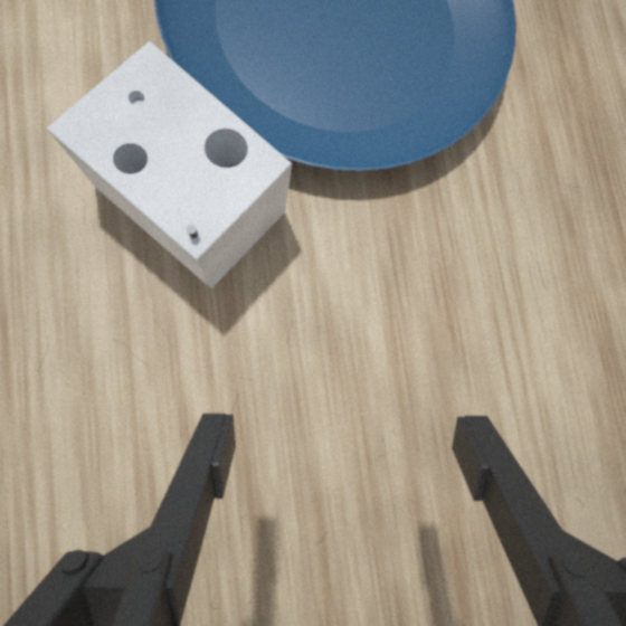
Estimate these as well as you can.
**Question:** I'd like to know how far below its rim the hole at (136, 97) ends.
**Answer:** 0.5 cm

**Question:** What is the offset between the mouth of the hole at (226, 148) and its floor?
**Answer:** 3.2 cm

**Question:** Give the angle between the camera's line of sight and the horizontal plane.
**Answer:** 78°

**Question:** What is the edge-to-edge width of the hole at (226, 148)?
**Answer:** 2.0 cm

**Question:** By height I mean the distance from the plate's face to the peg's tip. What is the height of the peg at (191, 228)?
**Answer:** 0.7 cm

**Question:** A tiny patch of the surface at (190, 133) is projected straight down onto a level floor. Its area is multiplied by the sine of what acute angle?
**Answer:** 90°

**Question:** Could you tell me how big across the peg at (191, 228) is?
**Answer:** 0.4 cm

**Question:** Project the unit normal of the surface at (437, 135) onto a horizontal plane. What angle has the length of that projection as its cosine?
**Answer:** 63°

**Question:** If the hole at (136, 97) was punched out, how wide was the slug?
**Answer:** 0.8 cm

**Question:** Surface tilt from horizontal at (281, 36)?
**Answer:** 0°

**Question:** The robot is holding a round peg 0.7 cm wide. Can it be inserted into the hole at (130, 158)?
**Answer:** yes

